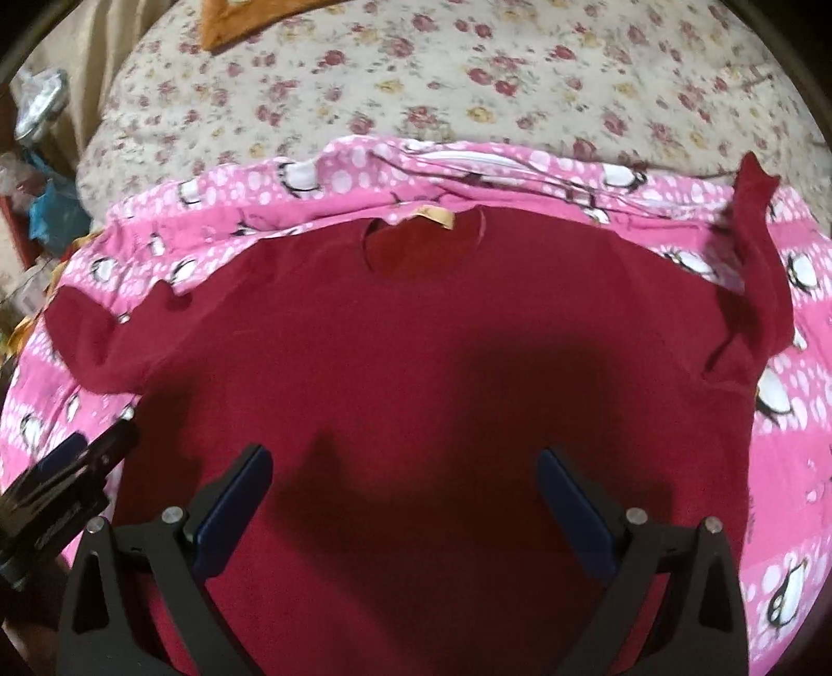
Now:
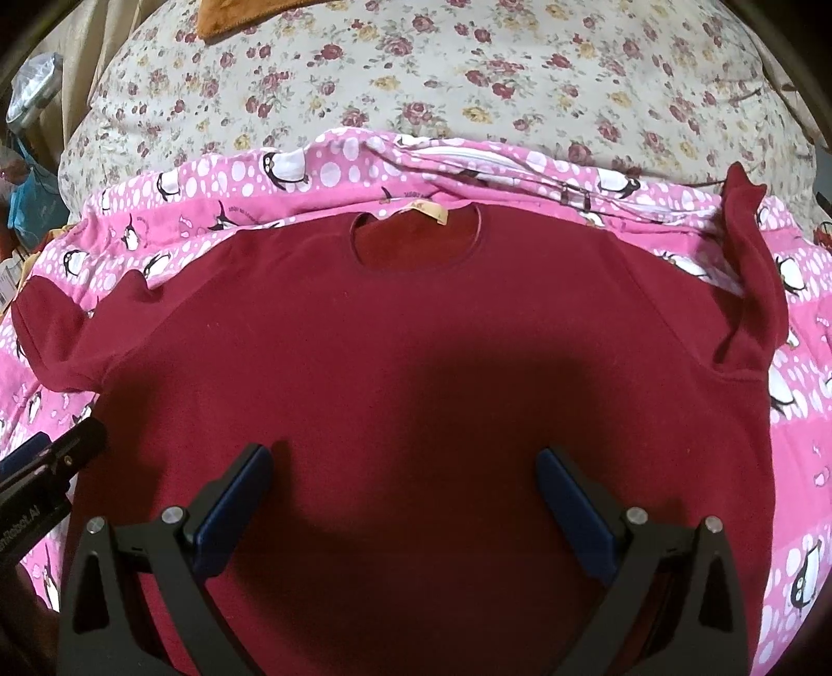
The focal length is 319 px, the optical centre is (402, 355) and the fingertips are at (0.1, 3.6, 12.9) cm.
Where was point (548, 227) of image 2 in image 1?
[549, 228]
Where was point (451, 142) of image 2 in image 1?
[454, 146]
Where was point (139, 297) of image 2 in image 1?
[169, 304]
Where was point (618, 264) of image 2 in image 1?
[619, 264]
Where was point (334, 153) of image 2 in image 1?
[343, 162]
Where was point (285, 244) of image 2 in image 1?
[302, 252]
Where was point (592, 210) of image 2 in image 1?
[597, 206]
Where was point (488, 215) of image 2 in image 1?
[491, 218]
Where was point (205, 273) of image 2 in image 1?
[230, 280]
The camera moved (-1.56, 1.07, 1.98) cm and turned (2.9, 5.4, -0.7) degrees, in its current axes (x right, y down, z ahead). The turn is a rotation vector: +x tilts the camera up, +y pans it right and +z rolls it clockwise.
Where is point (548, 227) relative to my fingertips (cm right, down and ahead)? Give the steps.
In image 1: (549, 228)
Lens distortion: large, but it has little effect on this depth
Corrected for the turn = (549, 228) rotated by (-2.9, -5.4, 0.7) degrees = (513, 252)
Shift in x = 513 − 548 = -35 px
Pixels from centre = 513 − 402 = 111 px
Depth = (focal length × move right − pixels from centre × move ahead) / shift = (319 × (-1.56) − 111 × 1.98) / (-35) = (-497.64 − 219.78) / (-35) = -717.42 / (-35) = 20.5 cm
Right of the camera ≈ 10.8 cm
Down from the camera ≈ -9.4 cm
Offset = (right, down, depth) − fingertips = (10.8, -9.4, 20.5) − (0.1, 3.6, 12.9) = (10.7, -13.0, 7.6) cm
Is that point where the fingertips would close? no
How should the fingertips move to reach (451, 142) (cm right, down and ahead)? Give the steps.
In image 1: (454, 146)
Lens distortion: too large to triangulate
Depth by eye ≈ 22.3 cm
Right of the camera ≈ 4.1 cm
Down from the camera ≈ -17.9 cm
Offset = (right, down, depth) − fingertips = (4.1, -17.9, 22.3) − (0.1, 3.6, 12.9) = (4.0, -21.5, 9.4) cm
Is that point where the fingertips would close? no
